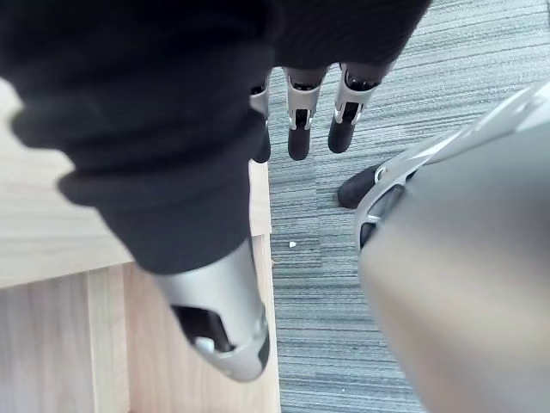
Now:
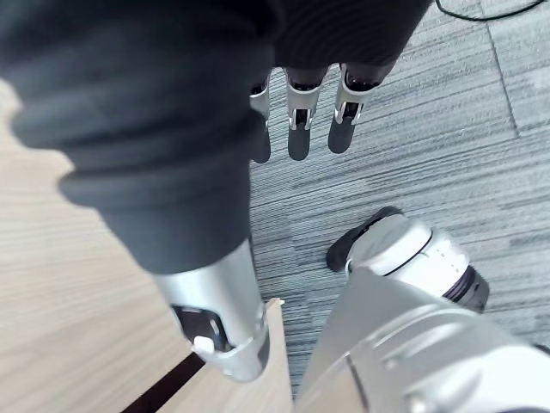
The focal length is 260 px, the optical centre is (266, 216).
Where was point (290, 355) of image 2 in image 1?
[293, 300]
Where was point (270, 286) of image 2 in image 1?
[284, 226]
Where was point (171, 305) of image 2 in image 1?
on the gripper
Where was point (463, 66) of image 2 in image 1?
[517, 24]
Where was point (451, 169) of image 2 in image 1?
hidden
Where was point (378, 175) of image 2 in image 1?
[417, 121]
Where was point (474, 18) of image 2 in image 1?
out of view
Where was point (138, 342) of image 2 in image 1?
hidden
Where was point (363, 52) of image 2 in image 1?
on the gripper
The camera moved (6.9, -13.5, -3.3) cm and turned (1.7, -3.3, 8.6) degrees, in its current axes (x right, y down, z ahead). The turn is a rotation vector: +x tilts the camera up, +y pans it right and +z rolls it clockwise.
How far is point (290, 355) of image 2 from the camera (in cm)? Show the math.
In image 1: (293, 300)
Lens distortion: small
Corrected for the turn = (293, 300) rotated by (-1.7, 3.3, -8.6) degrees = (322, 303)
Disparity in y = 303 - 355 = -52 px
Pixels from centre = 303 - 216 = 87 px
Depth = (focal length · move down - pixels from centre · move ahead) / disparity = (260 · (-13.5) - 87 · (-3.3)) / (-52) = (-3510 - (-287.1)) / (-52) = -3222.9 / (-52) = 62.0 cm
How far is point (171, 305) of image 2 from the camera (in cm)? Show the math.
In image 1: it moves with the camera, so can't triangulate
Estimated depth ≈ 6.4 cm
